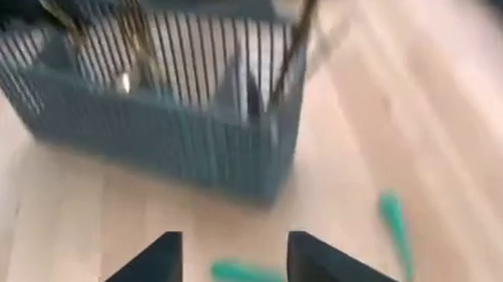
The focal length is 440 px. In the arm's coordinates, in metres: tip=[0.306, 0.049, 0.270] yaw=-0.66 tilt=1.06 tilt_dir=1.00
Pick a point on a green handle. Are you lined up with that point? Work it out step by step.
Green handle: at (246, 274)
Where the gripper would land if it went straight down: below the picture
Error right in the picture ≈ -0.007 m
Error up in the picture ≈ 0.128 m
Picture right, in the arm's axes = (cos(yaw), sin(yaw)) = (cos(-0.66), sin(-0.66)) = (0.790, -0.613)
Picture up, in the arm's axes = (-sin(yaw), cos(yaw)) = (0.613, 0.790)
Move = error right * picture right + error up * picture up = -0.007 * (0.790, -0.613) + 0.128 * (0.613, 0.790) = (0.073, 0.105) m
Target = tip + move = (0.306, 0.049) + (0.073, 0.105) = (0.379, 0.154) m
Length of the move = sqrt(0.073^2 + 0.105^2) = 0.128 m
Lined up (within 0.02 m)? 0.128 >= 0.02, so no
